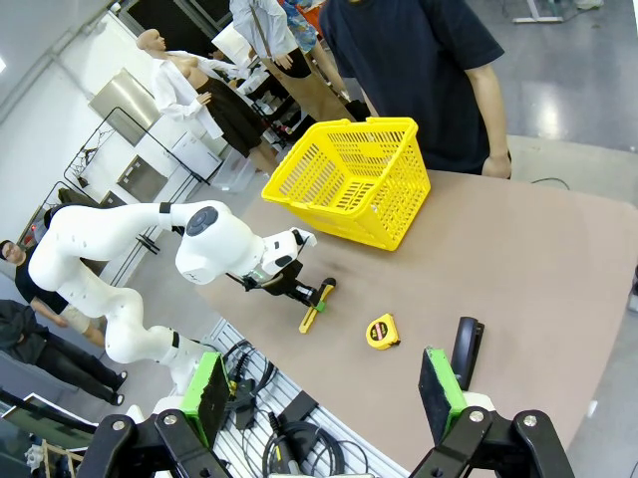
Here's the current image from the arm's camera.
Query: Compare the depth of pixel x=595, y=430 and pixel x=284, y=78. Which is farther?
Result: Pixel x=284, y=78
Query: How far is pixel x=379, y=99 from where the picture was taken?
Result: 0.91 m
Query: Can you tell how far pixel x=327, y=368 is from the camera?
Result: 0.72 m
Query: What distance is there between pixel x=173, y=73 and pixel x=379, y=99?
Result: 1.88 m
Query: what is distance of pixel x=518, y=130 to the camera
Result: 1.94 m
